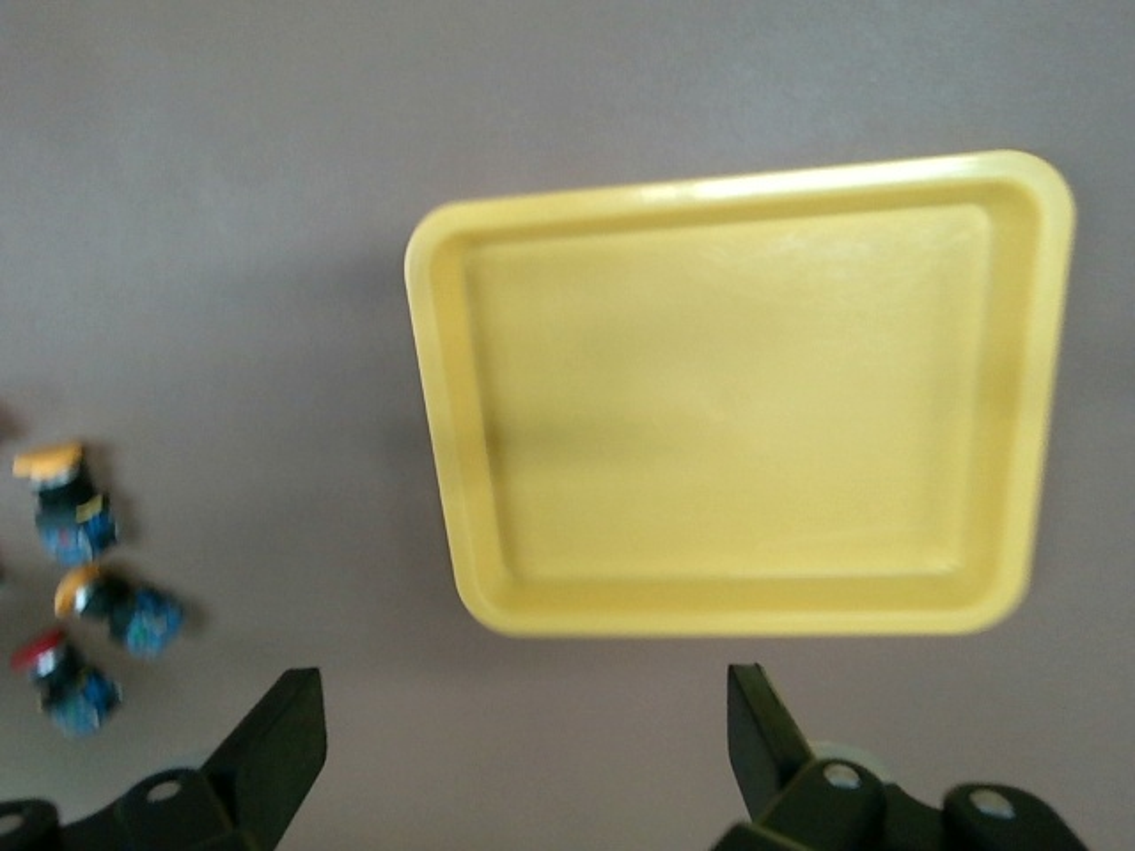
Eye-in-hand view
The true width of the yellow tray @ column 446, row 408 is 33.4 cm.
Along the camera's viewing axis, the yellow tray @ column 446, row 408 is 39.8 cm out.
